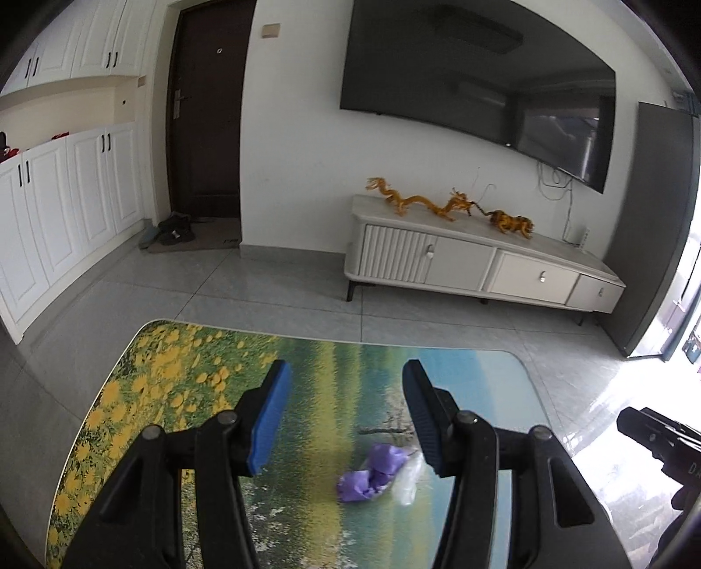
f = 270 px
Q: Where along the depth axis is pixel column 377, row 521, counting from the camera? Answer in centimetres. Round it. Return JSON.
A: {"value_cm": 17}
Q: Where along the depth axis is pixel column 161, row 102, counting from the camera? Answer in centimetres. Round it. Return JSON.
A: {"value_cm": 128}
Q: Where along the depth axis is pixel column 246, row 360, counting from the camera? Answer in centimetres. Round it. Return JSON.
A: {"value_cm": 30}
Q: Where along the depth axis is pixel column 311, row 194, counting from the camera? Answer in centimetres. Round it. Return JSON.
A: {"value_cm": 122}
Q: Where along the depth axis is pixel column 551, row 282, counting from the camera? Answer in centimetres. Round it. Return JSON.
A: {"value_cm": 108}
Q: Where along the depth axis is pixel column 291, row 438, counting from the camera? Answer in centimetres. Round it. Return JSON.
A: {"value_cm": 23}
